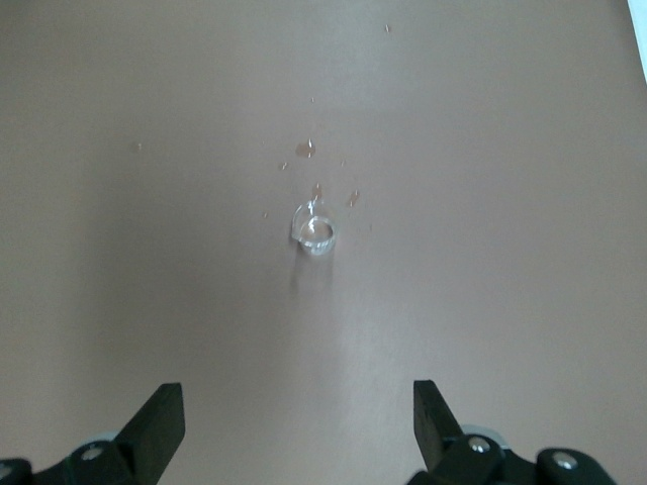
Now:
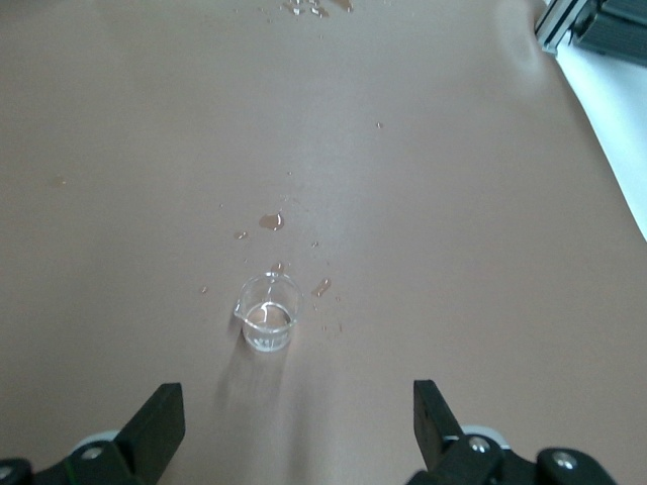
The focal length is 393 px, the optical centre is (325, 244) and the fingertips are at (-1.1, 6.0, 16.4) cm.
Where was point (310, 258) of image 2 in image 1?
[341, 175]
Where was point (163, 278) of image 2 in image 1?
[233, 211]
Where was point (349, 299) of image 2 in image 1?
[375, 205]
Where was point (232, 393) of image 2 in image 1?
[300, 285]
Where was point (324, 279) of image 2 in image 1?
[353, 191]
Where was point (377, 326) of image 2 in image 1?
[399, 223]
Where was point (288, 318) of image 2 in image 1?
[330, 229]
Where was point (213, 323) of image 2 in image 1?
[277, 238]
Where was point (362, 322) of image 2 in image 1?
[387, 221]
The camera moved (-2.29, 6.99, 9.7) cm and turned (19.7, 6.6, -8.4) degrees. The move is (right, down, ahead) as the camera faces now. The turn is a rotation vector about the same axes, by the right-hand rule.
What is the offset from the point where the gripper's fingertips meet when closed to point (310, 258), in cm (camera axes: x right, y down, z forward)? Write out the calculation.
Match in image 1: (341, 175)
Lens distortion: small
With the camera's turn undone = (341, 175) rotated by (-19.7, -6.6, 8.4) degrees = (295, 311)
Disparity in y = 311 − 258 = 53 px
Pixels from centre = 311 − 244 = 67 px
Depth = (focal length × move down − pixels from centre × move ahead) ÷ disparity = (393 × 6.99 − 67 × 9.7) ÷ 53 = (2747.07 − 649.9) ÷ 53 = 2097.17 ÷ 53 = 39.6 cm
Right of the camera = (x − centre x) × depth ÷ focal length = (310 − 325) × 39.6 ÷ 393 = -1.5 cm
Down from the camera = (y − centre y) × depth ÷ focal length = (258 − 244) × 39.6 ÷ 393 = 1.4 cm
From the fingertips = (right, down, depth) − fingertips = (-1.5, 1.4, 39.6) − (-1.1, 6.0, 16.4) = (-0.4, -4.6, 23.2) cm
If I closed now, would that point be between the fingertips? no
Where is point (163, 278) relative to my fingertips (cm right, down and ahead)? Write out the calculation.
Match in image 1: (233, 211)
Lens distortion: small
With the camera's turn undone = (233, 211) rotated by (-19.7, -6.6, 8.4) degrees = (176, 332)
Disparity in y = 332 − 278 = 54 px
Pixels from centre = 332 − 244 = 88 px
Depth = (focal length × move down − pixels from centre × move ahead) ÷ disparity = (393 × 6.99 − 88 × 9.7) ÷ 54 = (2747.07 − 853.6) ÷ 54 = 1893.47 ÷ 54 = 35.1 cm
Right of the camera ≈ -14.7 cm
Down from the camera ≈ 3.1 cm
From the fingertips = (right, down, depth) − fingertips = (-14.7, 3.1, 35.1) − (-1.1, 6.0, 16.4) = (-13.6, -2.9, 18.7) cm
If I closed now, would that point be between the fingertips? no
